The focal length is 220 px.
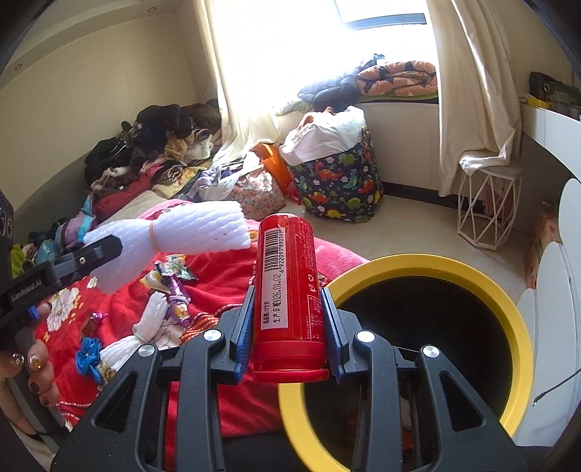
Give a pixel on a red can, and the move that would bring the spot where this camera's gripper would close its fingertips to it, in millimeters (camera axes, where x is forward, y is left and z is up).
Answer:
(286, 286), offset (-30, 2, 15)

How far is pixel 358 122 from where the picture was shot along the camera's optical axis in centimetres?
101.0

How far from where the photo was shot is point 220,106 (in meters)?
1.666

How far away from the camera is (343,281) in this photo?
9.18 inches

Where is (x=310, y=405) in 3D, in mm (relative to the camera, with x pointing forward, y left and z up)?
(160, -19, -151)

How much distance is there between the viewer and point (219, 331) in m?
0.078

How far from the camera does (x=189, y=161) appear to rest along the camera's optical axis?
159.4 centimetres

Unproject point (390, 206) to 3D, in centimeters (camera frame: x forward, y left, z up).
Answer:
(129.3, -64.1, 20.5)

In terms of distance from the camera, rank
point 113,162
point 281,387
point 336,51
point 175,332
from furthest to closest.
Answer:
point 113,162 → point 336,51 → point 175,332 → point 281,387

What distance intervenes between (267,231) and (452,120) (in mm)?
1137

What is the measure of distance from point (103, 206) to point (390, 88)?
77.09 inches

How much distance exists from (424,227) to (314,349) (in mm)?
1222

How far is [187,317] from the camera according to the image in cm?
26.9

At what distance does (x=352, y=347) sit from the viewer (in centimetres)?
7.5

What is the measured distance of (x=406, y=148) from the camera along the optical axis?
1.120 m

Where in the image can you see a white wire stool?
(487,214)

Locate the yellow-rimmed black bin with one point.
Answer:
(508, 312)

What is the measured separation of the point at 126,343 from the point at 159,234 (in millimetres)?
194

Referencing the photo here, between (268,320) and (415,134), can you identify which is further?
(415,134)

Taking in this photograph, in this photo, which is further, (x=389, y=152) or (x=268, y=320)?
(x=389, y=152)
